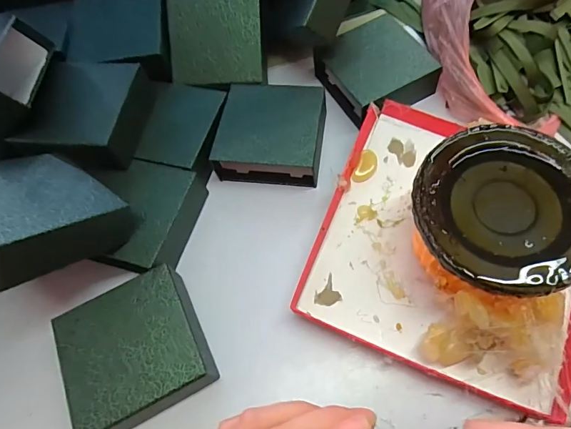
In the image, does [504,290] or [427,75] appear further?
[427,75]

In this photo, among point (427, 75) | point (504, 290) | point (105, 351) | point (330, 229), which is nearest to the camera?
point (504, 290)

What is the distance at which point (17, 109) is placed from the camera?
1.039ft

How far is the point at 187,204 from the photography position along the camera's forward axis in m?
0.345

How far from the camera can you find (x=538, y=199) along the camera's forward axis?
251 millimetres

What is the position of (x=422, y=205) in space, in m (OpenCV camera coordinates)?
(0.089, -0.006, 0.253)

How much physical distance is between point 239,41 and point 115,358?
30.0 cm

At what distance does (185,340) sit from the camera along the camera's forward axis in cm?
28.1

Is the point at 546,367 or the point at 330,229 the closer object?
the point at 546,367

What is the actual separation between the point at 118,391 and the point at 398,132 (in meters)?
0.299

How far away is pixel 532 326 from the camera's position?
0.239m

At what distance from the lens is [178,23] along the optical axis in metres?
0.398

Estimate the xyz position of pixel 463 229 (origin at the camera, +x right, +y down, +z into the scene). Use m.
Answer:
(0.115, 0.010, 0.251)

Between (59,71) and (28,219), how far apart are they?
171 millimetres

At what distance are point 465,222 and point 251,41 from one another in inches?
10.51

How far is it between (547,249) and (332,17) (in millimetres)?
261

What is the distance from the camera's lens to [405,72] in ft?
1.203

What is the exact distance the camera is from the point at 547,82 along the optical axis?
0.363m

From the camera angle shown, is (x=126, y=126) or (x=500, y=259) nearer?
(x=500, y=259)

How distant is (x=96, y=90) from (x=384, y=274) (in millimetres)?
289

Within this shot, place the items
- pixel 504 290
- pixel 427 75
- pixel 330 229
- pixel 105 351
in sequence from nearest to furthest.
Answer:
pixel 504 290
pixel 105 351
pixel 330 229
pixel 427 75

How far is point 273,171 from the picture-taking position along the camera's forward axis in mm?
377

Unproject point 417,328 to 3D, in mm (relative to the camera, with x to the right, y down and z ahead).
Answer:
(99, 85, 293)
